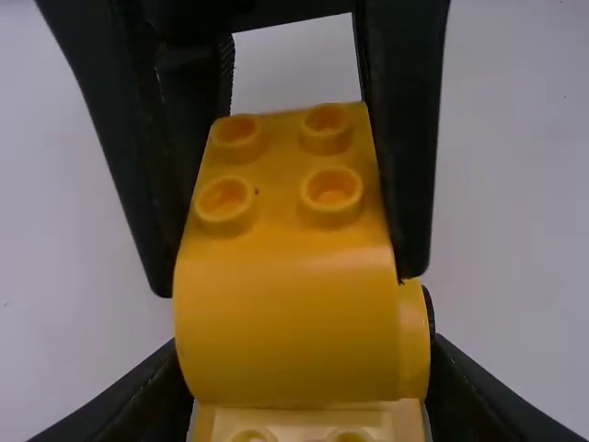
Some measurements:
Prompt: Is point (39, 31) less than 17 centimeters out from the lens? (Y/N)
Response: N

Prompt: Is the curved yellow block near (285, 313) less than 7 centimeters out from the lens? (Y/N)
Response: Y

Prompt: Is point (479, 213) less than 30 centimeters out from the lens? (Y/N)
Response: Y

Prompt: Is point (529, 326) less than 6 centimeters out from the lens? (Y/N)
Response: N

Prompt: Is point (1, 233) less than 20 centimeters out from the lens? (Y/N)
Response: Y

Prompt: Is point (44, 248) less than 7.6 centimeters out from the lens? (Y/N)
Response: N

